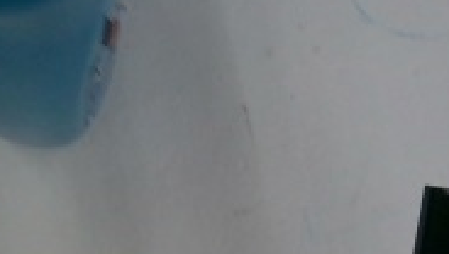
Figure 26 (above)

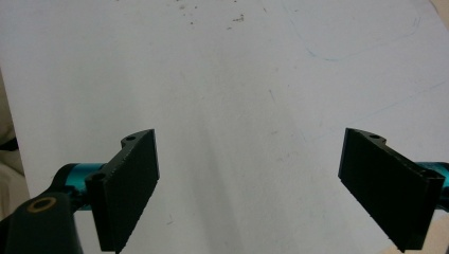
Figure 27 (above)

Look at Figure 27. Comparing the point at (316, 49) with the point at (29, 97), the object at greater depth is the point at (316, 49).
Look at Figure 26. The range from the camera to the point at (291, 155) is 240 mm.
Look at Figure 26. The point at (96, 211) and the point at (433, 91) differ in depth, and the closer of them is the point at (96, 211).
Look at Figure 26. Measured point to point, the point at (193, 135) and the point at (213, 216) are 35 mm apart.
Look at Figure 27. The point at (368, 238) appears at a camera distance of 223 mm.
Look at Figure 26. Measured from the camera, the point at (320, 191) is 242 mm away.
